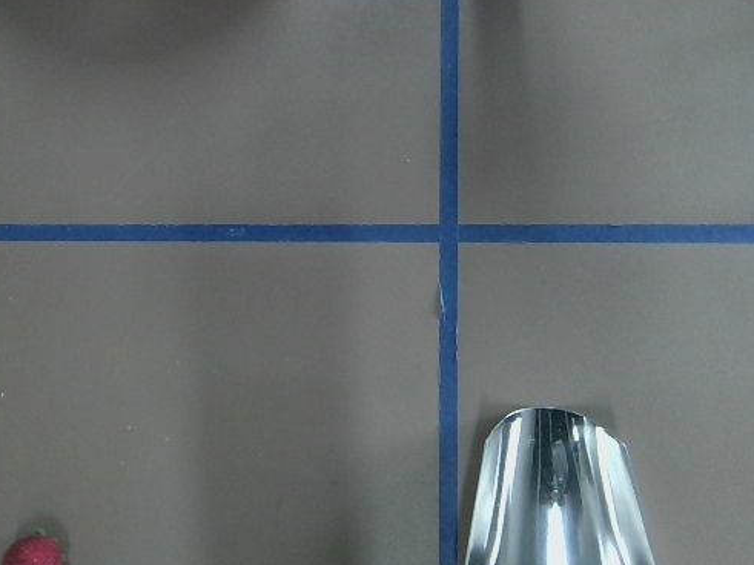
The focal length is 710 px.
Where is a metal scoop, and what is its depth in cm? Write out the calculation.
Location: (559, 533)
Opposite edges: (475, 507), (638, 507)
Size in the image = 638 − 475 = 163 px
Real size ≈ 8.1 cm
Depth = focal length × real size / size in the image = 710 × 8.1 / 163 = 35.3 cm
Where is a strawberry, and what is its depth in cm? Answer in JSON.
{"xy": [34, 559], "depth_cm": 38.3}
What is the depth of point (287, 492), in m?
0.395
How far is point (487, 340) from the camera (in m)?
0.389
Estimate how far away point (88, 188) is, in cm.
41.9
